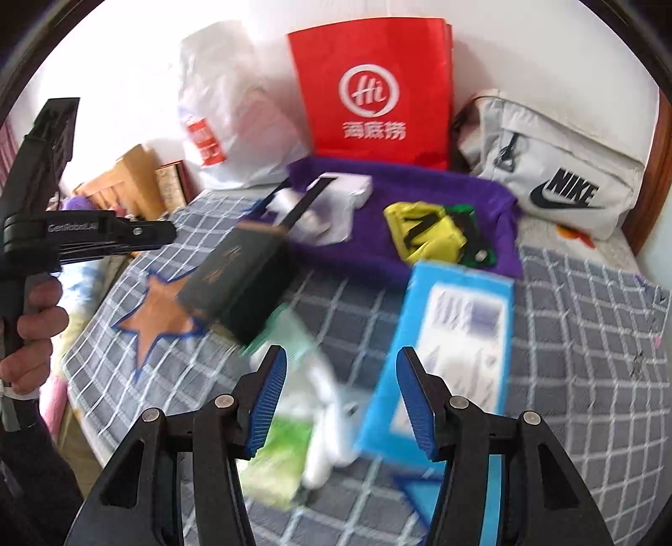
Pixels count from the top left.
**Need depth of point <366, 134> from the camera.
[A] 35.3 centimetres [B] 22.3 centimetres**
[A] 35.3 centimetres

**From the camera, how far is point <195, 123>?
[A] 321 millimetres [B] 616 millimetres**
[A] 321 millimetres

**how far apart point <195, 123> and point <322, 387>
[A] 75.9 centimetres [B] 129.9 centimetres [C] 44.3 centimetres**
[C] 44.3 centimetres

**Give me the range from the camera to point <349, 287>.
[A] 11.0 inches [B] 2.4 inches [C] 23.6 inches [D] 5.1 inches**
[A] 11.0 inches

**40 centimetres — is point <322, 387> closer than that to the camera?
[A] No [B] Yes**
[B] Yes

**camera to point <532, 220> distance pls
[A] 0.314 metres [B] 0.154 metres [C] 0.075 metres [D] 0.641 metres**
[A] 0.314 metres

